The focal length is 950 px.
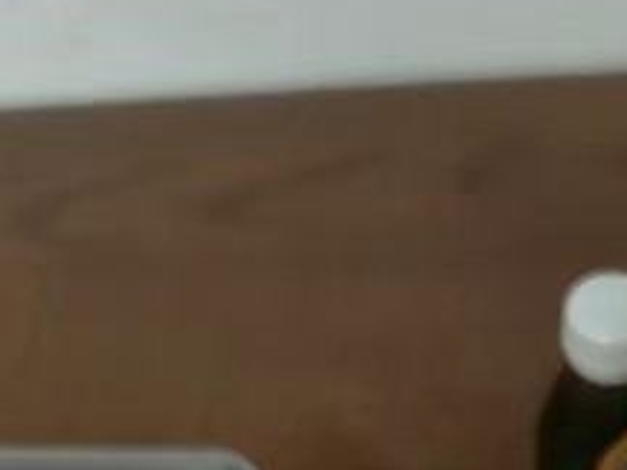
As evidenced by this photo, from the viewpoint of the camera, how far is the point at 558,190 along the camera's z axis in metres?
0.48

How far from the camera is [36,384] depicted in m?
0.45

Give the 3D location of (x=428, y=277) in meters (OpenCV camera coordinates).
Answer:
(0.056, 0.021, 0.452)

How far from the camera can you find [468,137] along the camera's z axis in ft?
1.71

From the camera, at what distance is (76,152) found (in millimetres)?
572

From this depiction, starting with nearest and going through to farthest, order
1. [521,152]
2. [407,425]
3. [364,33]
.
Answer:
[407,425] < [521,152] < [364,33]

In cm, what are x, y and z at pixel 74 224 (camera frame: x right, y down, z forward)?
(-12.4, -0.3, 52.5)

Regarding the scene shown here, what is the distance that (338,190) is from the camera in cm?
50.8

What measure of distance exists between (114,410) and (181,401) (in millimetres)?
30

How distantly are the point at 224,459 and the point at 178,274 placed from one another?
0.698ft

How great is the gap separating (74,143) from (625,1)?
1.059 ft

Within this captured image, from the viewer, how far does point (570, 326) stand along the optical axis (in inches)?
10.90

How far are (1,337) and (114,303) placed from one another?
5.5 centimetres

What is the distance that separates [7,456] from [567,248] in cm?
26.9

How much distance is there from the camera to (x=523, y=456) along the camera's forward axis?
0.37 meters

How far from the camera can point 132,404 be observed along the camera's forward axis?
0.43 m

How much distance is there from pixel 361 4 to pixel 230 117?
10.0 cm

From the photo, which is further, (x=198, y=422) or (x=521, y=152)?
(x=521, y=152)

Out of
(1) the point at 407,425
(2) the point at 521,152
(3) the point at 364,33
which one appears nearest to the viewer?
(1) the point at 407,425

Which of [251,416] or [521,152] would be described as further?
[521,152]

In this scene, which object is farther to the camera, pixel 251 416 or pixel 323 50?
pixel 323 50

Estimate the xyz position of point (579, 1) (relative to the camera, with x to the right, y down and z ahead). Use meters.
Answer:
(0.147, -0.128, 0.519)

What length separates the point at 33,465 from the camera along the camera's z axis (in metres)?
0.30
